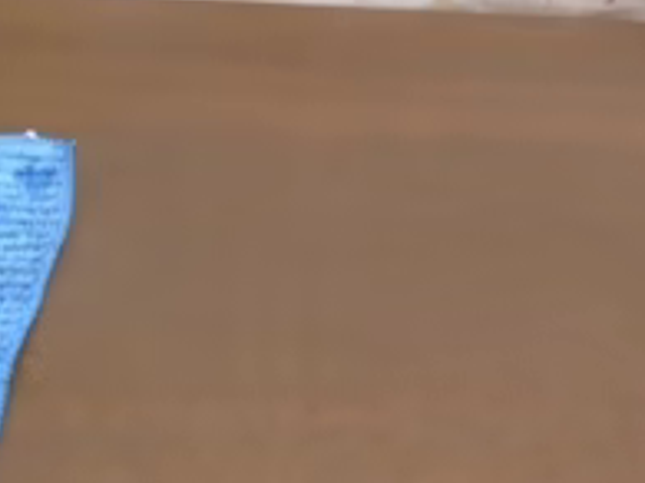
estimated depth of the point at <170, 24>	58cm.
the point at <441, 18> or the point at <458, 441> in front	The point at <458, 441>.
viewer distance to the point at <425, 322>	39cm.
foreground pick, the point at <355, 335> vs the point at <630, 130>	The point at <355, 335>.
